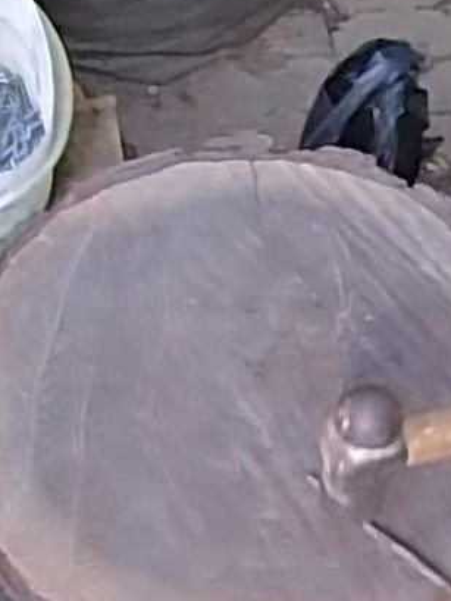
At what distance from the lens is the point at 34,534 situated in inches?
15.05

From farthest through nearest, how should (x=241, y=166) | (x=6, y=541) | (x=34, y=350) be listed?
(x=241, y=166)
(x=34, y=350)
(x=6, y=541)

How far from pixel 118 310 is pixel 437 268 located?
0.145 metres

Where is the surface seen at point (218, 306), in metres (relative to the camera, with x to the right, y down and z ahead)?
(-0.003, 0.003, 0.436)

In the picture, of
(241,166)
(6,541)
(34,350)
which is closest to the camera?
(6,541)

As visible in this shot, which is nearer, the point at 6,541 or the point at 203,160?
the point at 6,541

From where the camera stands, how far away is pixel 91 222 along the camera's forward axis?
0.458 m

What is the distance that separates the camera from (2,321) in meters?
0.433

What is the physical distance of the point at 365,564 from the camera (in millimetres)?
375

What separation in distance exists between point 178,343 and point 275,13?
2.160ft

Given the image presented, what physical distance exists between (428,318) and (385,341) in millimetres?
23

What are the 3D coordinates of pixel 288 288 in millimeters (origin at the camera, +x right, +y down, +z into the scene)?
(28, -5, 440)

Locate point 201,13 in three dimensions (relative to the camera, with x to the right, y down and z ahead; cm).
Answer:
(-2.2, -27.5, 95.7)

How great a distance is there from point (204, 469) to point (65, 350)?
8.2 centimetres

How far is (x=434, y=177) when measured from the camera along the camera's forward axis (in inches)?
37.78

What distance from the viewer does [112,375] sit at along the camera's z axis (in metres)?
0.418

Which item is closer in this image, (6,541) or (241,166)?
(6,541)

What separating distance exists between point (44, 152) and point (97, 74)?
468mm

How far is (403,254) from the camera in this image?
1.471ft

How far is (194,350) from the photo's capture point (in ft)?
1.393

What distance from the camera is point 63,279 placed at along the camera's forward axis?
44.2 cm

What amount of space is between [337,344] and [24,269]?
0.146 metres
